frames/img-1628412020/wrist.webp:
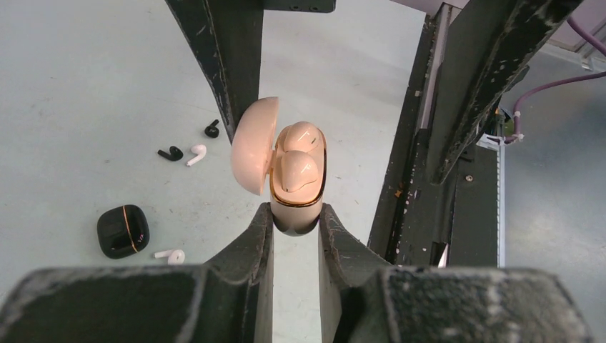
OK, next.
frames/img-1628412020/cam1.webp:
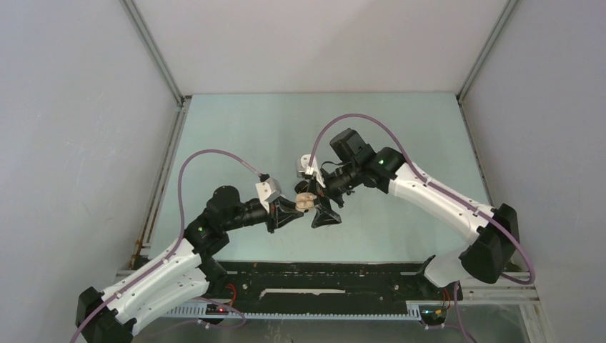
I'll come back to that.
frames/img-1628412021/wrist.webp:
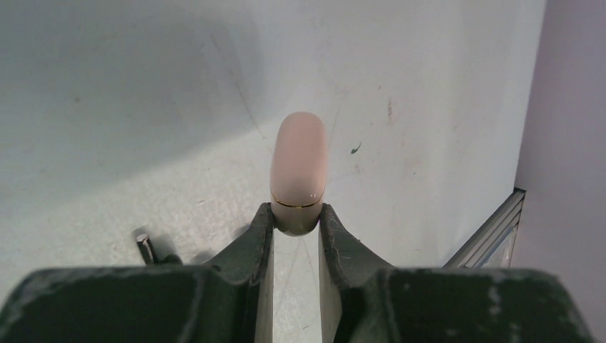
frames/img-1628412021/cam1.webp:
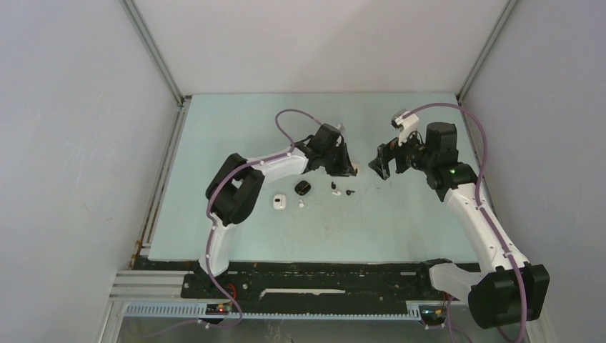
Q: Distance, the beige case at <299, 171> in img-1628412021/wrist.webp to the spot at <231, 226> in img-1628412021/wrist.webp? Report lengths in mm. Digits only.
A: 91
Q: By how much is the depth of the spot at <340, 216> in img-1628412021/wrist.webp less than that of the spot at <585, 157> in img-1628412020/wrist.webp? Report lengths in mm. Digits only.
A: 223
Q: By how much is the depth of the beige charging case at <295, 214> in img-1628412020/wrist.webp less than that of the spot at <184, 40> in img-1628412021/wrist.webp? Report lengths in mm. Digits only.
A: 23
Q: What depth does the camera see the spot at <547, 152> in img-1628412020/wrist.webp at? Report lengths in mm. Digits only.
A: 470
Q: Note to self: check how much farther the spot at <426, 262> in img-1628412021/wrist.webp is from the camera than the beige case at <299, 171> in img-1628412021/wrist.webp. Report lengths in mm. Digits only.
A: 276
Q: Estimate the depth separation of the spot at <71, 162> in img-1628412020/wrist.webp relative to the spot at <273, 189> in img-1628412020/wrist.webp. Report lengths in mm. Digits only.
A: 234
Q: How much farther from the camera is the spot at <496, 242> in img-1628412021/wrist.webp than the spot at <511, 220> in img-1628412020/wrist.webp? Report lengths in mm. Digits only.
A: 147
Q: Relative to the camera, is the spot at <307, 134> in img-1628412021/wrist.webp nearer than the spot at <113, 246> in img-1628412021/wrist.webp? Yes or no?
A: Yes.
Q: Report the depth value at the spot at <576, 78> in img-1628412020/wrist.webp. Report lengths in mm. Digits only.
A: 570
